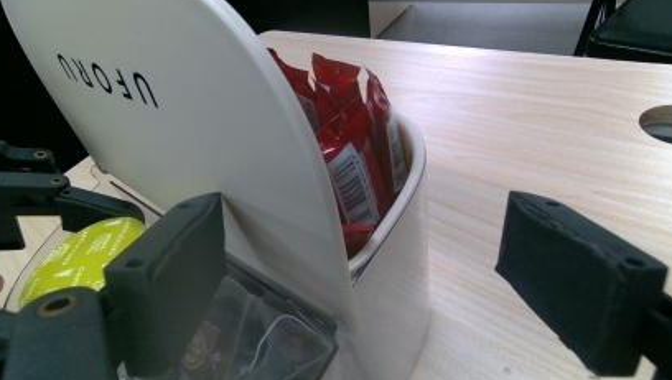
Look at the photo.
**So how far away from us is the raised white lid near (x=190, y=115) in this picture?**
78 mm

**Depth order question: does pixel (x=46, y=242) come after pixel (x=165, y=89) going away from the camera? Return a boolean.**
true

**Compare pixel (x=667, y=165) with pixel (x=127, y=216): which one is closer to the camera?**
pixel (x=127, y=216)

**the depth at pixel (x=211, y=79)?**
66 mm

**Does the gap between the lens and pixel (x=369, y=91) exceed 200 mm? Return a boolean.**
false

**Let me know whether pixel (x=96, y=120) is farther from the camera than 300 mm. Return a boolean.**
false

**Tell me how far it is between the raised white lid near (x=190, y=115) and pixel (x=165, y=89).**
8 mm

